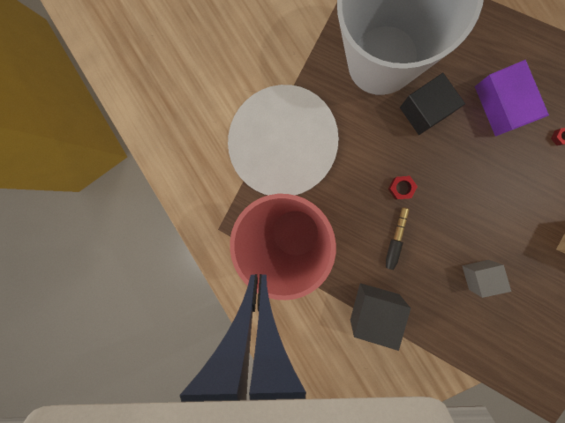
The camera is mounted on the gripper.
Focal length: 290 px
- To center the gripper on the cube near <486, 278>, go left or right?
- Right.
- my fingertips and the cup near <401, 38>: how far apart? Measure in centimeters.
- 24.3 cm.
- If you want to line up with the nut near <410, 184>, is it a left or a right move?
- Right.
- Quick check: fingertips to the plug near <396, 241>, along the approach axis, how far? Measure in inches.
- 4.2 in.
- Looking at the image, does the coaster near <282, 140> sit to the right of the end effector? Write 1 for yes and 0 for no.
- 1
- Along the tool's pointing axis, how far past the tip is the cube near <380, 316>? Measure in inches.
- 2.4 in.
